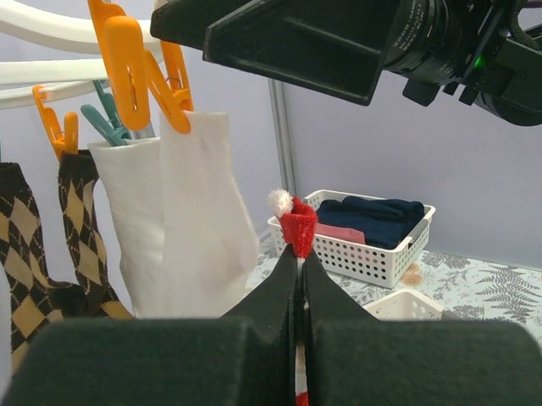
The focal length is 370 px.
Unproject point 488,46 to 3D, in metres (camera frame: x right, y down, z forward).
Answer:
(0.148, -0.107, 0.233)

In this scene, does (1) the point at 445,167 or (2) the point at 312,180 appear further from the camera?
(2) the point at 312,180

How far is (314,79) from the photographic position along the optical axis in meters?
0.168

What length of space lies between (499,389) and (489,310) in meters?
0.628

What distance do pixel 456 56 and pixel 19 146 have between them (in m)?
0.522

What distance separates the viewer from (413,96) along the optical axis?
283 mm

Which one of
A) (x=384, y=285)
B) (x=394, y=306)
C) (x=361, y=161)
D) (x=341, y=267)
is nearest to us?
(x=394, y=306)

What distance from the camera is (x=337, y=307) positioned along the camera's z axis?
0.085 m

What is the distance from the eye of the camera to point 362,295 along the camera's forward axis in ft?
2.063

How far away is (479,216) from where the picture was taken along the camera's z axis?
2.357 ft

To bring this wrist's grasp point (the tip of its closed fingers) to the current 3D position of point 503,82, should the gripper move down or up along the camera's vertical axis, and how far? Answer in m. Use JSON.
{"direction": "up", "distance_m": 0.100}

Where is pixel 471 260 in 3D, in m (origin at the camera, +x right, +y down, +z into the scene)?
(0.393, 0.112, 0.673)

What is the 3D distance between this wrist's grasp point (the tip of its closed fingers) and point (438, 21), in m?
0.176

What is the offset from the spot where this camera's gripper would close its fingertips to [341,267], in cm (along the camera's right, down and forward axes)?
(12.3, 10.4, 53.7)

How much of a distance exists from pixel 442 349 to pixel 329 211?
835 mm

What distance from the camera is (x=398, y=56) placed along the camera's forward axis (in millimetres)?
222

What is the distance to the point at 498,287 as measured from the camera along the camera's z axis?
58.7 cm

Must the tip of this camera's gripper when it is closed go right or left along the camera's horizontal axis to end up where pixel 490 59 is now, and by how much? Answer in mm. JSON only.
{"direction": "right", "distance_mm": 132}

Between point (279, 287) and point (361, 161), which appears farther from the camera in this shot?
point (361, 161)

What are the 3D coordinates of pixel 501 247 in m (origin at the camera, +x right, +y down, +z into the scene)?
(0.482, 0.093, 0.710)

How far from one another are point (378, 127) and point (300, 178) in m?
0.259

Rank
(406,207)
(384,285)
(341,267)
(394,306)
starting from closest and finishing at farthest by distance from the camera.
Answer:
(394,306)
(384,285)
(341,267)
(406,207)

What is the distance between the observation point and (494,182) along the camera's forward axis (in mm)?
679

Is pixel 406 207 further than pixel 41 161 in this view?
Yes

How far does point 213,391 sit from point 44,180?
581 mm

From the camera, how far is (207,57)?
0.483 feet

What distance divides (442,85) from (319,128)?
62.0cm
